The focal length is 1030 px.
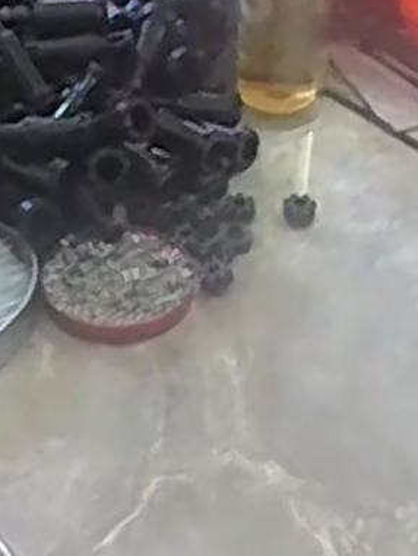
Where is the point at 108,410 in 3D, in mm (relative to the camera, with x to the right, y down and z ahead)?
(-49, 65, 502)

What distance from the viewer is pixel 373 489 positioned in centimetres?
46.6

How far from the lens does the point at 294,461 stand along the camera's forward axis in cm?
47.8

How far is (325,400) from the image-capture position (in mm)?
508

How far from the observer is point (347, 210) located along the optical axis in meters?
0.613

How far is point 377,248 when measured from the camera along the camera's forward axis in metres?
0.594

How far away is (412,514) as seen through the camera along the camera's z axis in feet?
1.492

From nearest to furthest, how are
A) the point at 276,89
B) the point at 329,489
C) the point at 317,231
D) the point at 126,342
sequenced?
the point at 329,489, the point at 126,342, the point at 317,231, the point at 276,89

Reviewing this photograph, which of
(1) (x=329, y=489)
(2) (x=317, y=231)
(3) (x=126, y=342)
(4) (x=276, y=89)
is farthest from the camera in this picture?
(4) (x=276, y=89)

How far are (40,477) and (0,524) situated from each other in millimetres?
30

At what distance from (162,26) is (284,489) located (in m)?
0.323

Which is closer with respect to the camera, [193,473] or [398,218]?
[193,473]

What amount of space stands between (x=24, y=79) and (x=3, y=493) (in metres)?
0.246

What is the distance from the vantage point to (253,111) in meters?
0.683

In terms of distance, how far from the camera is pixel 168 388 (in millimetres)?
511

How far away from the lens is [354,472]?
0.473m

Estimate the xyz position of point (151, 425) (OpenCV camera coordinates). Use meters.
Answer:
(-0.028, 0.071, 0.493)

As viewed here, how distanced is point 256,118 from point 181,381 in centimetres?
23.4

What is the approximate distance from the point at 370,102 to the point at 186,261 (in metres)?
0.210

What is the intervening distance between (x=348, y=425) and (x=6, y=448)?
0.535 feet

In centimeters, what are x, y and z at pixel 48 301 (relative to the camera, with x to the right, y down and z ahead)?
(-8.4, 1.2, 53.9)

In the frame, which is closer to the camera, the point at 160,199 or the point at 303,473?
the point at 303,473

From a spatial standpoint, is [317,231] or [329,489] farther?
[317,231]
